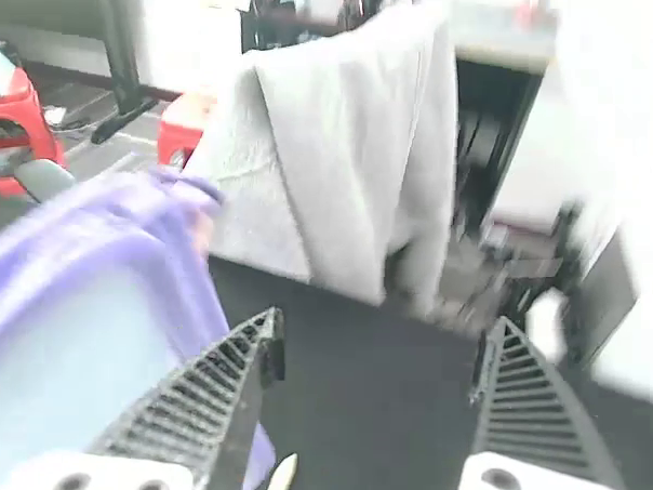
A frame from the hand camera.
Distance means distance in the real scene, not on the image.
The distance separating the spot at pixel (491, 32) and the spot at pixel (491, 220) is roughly 0.6 m.
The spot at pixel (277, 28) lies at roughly 1.4 m from the camera.
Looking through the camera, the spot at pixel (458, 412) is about 0.5 m away.
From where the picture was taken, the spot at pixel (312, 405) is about 0.5 m away.
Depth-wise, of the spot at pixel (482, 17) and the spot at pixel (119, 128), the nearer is the spot at pixel (482, 17).
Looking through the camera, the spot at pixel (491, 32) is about 1.5 m away.
